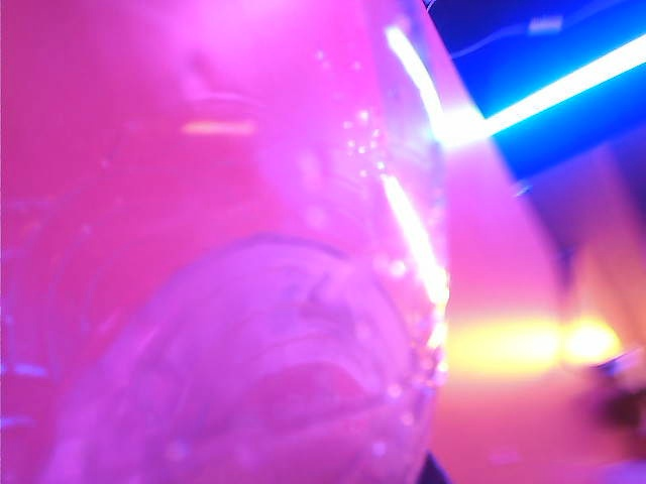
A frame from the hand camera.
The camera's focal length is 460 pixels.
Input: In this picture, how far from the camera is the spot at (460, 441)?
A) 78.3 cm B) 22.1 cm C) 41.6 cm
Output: C
